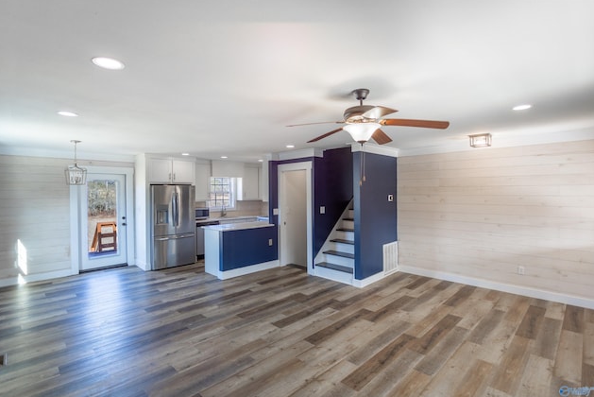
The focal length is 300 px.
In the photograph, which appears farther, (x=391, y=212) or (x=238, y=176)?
(x=238, y=176)

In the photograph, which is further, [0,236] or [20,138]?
[0,236]

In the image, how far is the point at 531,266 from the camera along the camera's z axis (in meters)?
4.25

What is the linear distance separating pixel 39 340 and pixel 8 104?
7.72 ft

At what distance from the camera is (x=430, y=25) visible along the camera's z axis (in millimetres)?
1392

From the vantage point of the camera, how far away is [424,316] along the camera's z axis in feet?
11.9

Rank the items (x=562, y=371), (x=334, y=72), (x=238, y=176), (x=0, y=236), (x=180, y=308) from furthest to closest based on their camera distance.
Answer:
(x=238, y=176), (x=0, y=236), (x=180, y=308), (x=562, y=371), (x=334, y=72)

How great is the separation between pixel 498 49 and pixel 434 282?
417 cm

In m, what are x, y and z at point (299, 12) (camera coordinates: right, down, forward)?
(0.01, -0.80, 1.27)

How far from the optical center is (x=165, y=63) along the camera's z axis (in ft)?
5.73

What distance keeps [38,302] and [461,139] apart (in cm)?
656

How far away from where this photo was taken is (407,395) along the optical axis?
2237 mm

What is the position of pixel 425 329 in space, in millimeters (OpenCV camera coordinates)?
(1419, 1446, 3287)

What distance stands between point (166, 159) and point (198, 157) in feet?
2.58

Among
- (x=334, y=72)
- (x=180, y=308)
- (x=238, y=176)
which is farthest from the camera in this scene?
(x=238, y=176)

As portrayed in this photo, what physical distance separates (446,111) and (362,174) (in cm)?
186

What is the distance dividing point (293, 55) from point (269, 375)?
2435mm

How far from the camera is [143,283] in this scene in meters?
4.97

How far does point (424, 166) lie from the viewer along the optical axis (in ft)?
17.3

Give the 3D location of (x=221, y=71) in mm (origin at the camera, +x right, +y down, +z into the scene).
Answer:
(-478, -803, 1870)

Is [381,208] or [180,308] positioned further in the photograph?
[381,208]

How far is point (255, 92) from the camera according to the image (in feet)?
7.40

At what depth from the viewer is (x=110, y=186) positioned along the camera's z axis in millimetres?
5949
